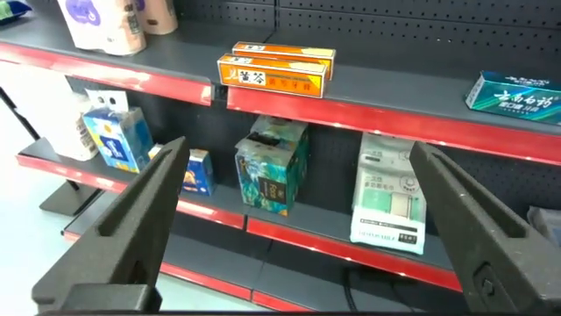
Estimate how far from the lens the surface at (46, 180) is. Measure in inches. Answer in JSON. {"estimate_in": 59.0}
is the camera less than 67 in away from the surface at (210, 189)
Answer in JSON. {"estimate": true}
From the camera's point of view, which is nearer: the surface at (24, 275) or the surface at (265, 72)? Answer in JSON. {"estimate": "surface at (265, 72)"}
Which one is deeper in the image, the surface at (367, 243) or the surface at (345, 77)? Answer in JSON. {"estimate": "surface at (367, 243)"}
